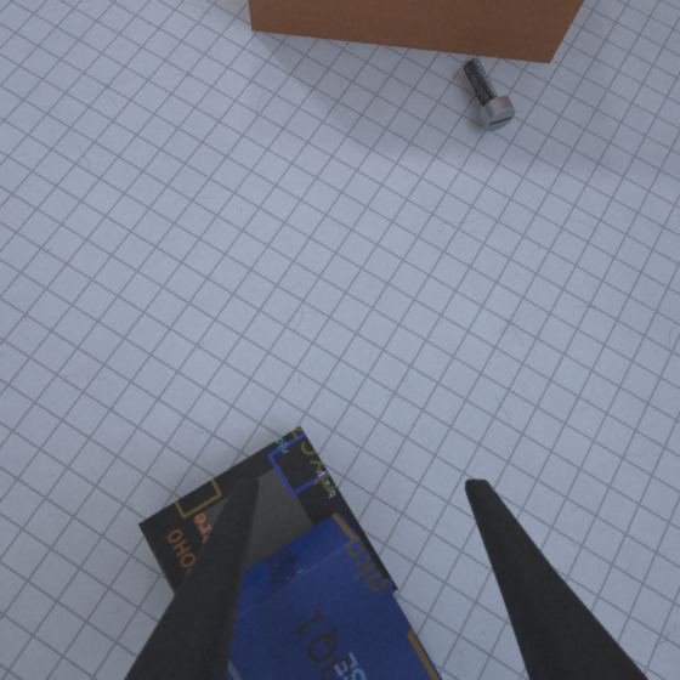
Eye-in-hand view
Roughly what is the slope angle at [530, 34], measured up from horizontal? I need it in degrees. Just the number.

90

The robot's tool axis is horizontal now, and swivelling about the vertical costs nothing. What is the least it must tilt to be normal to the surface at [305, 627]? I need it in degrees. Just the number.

79

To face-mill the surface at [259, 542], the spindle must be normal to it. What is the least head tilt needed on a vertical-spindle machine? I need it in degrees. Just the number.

0

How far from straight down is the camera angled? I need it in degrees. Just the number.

16

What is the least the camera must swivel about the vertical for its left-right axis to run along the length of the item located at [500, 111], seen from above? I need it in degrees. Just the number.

69

